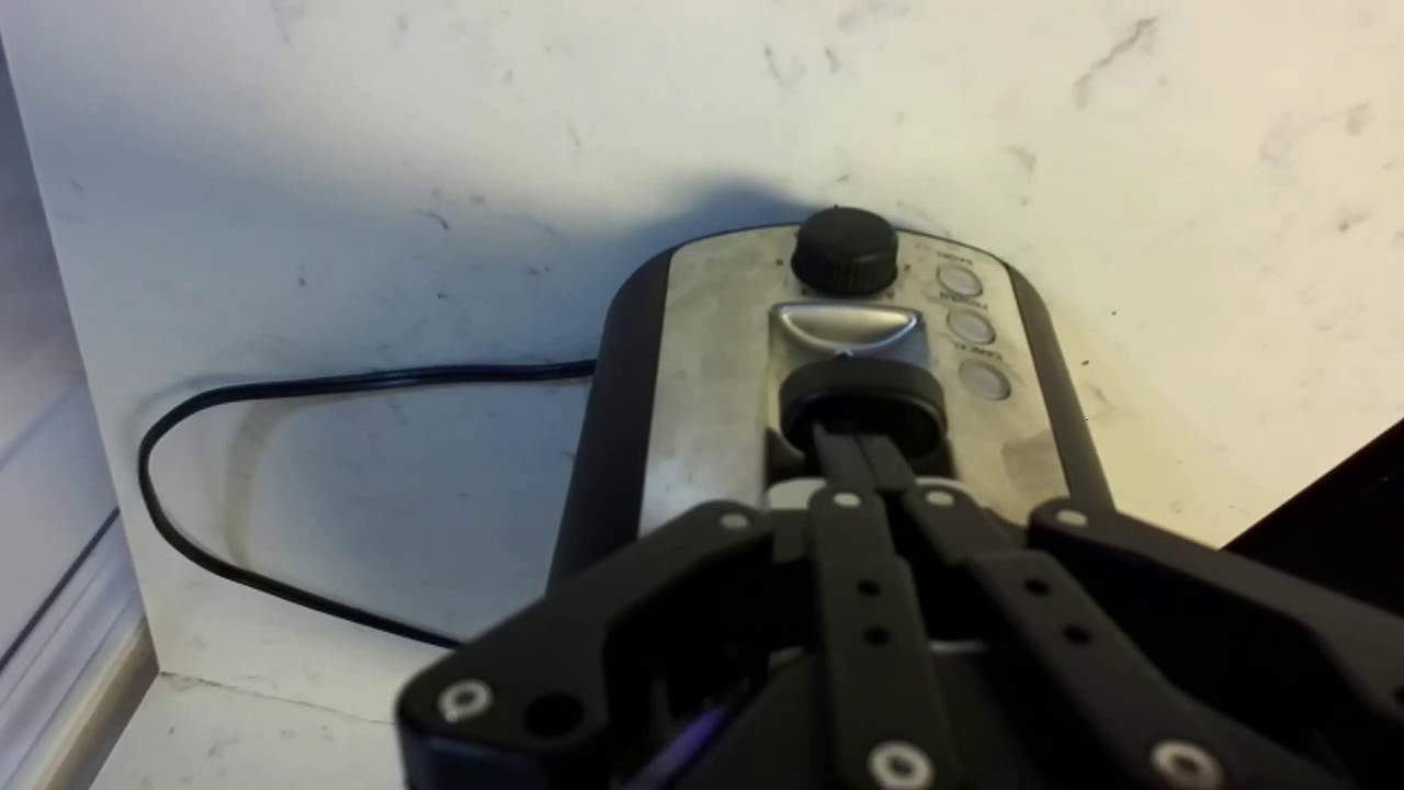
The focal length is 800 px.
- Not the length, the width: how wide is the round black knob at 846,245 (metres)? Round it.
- 0.03 m
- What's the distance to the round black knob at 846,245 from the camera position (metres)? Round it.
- 0.21 m
